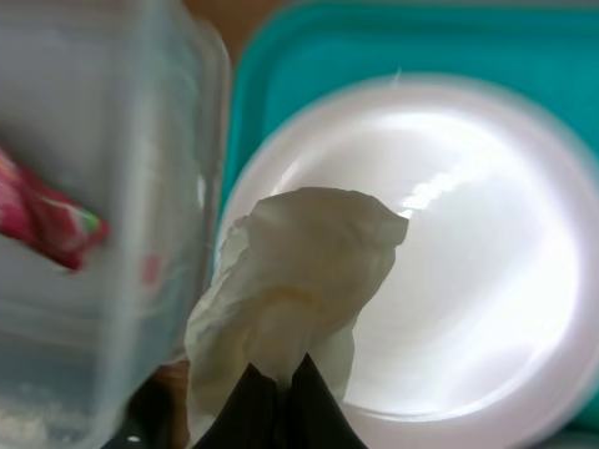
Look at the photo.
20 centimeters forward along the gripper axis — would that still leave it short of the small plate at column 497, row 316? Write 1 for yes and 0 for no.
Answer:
0
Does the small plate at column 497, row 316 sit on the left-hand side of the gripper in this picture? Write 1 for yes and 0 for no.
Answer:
0
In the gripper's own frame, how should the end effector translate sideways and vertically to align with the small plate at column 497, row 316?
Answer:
right: 10.8 centimeters, down: 5.8 centimeters
